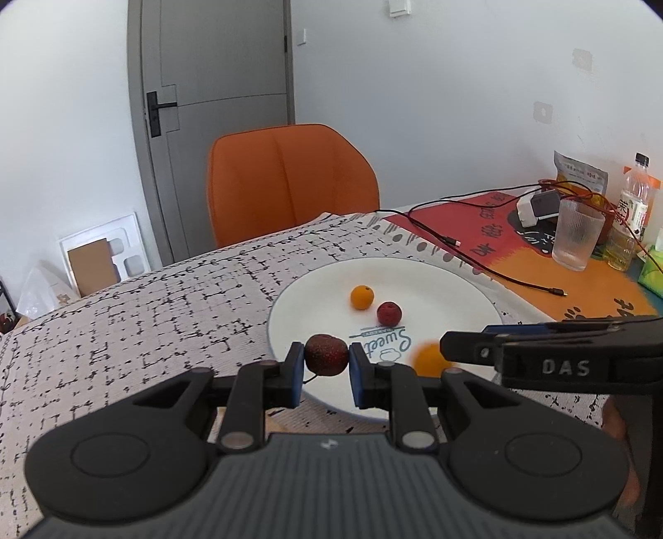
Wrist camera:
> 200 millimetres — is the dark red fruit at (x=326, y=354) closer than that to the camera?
yes
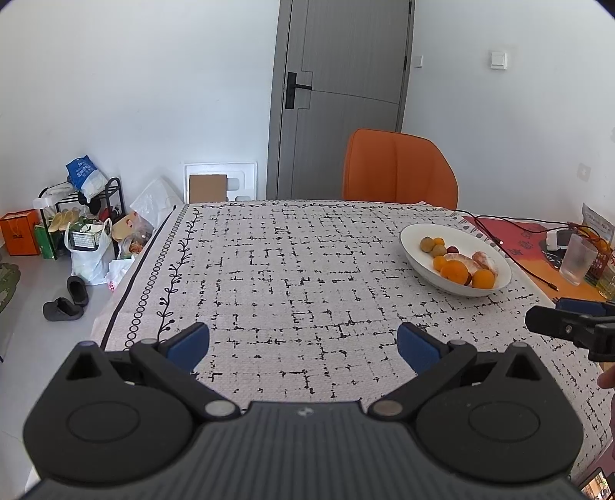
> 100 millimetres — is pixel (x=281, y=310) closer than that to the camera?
no
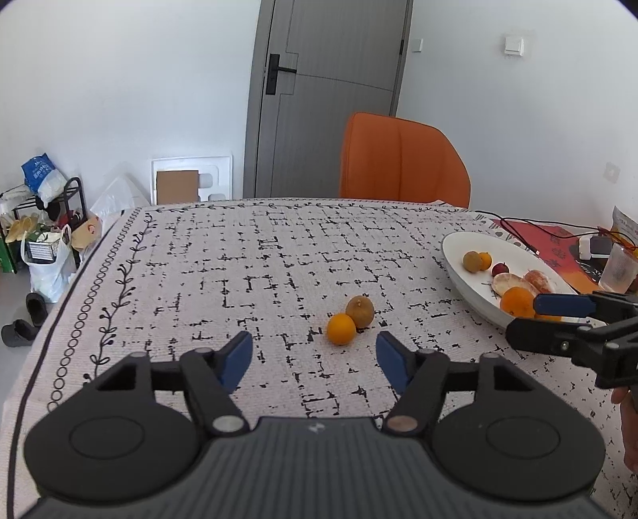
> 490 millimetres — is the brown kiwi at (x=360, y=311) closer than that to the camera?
yes
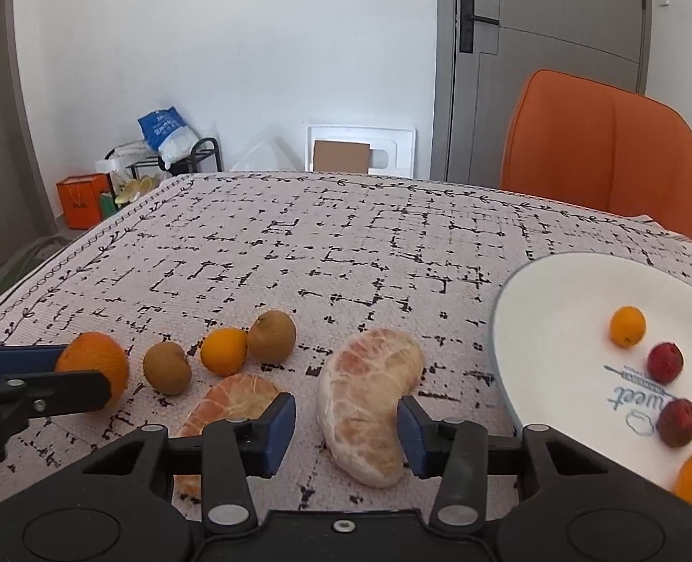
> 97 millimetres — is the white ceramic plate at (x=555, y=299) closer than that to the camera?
no
